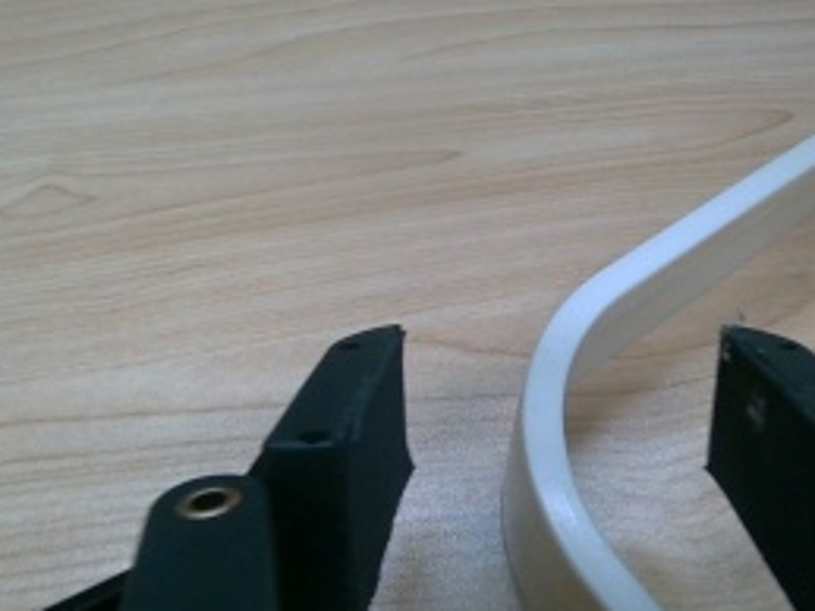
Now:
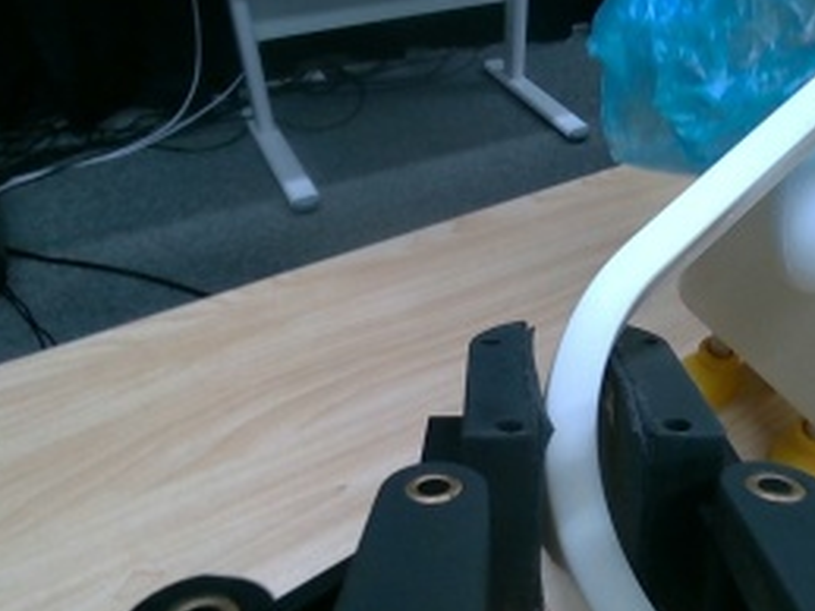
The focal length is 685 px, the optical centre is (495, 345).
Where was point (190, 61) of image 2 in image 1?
out of view
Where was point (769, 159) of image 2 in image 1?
moved
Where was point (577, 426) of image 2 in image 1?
moved
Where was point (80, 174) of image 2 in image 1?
out of view
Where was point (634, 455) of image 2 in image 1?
on the gripper
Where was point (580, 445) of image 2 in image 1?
moved
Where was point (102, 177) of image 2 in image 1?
out of view
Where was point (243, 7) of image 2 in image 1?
out of view
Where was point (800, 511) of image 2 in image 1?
on the gripper
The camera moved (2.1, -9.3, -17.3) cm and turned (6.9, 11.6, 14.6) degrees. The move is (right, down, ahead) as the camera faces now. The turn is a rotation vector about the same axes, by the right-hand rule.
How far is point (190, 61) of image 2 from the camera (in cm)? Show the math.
In image 1: out of view, so can't triangulate
Estimated depth ≈ 176.3 cm
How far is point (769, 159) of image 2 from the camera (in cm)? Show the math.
In image 1: it moved, so can't triangulate
Estimated depth ≈ 10.9 cm
